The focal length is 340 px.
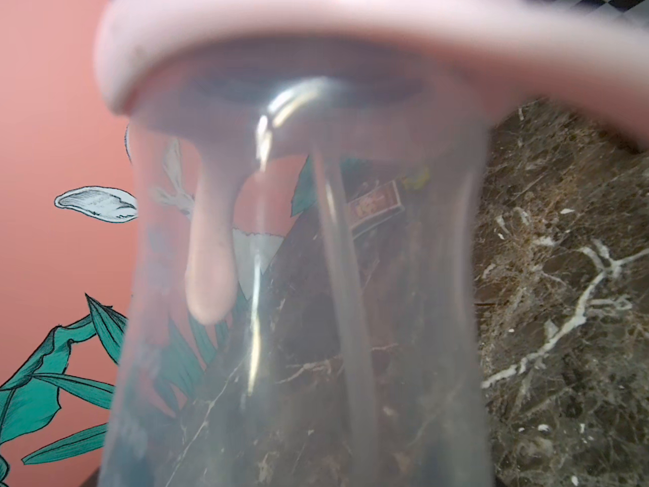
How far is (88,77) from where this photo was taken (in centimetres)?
40.9

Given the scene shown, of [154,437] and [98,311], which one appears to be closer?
[154,437]

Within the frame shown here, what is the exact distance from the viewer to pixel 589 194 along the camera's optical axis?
12.31 inches

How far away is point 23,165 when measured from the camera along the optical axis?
0.39 meters

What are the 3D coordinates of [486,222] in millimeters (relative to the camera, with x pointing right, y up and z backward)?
(154, 18, -355)

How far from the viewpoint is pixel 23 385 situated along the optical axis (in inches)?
17.29

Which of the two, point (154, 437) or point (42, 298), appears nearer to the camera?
point (154, 437)

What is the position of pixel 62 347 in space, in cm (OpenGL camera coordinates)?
(-38.7, -14.3, -45.4)

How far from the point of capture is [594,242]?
0.29 m

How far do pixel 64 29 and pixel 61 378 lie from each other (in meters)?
0.45

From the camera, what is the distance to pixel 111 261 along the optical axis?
1.526 ft

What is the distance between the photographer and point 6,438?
442mm

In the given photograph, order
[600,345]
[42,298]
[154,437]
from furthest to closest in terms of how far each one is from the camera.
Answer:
1. [42,298]
2. [600,345]
3. [154,437]

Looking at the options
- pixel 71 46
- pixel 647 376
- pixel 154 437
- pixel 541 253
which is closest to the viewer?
pixel 154 437

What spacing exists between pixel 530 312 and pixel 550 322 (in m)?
0.01

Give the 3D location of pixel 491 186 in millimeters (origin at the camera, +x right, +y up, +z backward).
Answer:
(168, 54, -377)

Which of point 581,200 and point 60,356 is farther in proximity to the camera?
point 60,356

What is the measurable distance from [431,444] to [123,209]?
0.46 metres

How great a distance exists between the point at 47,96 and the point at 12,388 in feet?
1.26

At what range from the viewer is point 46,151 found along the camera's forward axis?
40.1 centimetres

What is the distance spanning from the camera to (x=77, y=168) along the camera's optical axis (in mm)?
421

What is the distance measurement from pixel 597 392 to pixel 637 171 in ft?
0.56

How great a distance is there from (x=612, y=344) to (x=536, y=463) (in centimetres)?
8.7
